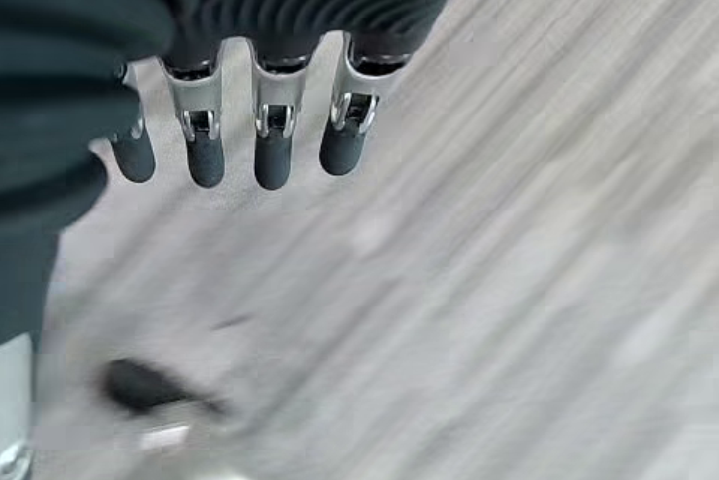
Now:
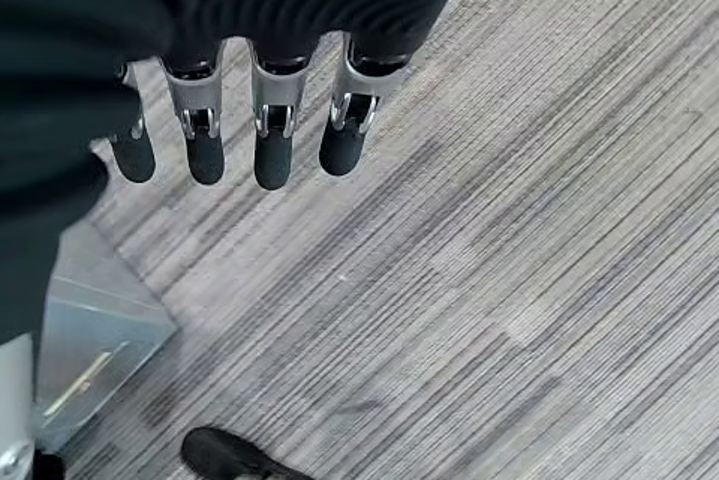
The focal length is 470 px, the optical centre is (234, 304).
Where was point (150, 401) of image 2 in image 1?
hidden
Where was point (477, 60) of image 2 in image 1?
out of view
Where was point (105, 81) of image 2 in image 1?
on the gripper
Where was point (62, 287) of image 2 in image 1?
out of view
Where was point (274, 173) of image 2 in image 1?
on the gripper
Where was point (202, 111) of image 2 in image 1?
on the gripper
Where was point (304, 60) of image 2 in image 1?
on the gripper
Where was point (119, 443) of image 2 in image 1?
out of view
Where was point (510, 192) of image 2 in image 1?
hidden
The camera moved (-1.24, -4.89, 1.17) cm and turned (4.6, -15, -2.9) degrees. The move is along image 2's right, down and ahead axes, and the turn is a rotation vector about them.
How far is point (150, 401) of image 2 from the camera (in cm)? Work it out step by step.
Match in image 1: hidden, so can't triangulate
Estimated depth ≈ 57.8 cm
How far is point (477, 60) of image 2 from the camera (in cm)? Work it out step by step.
Match in image 1: out of view, so can't triangulate
Estimated depth ≈ 54.5 cm
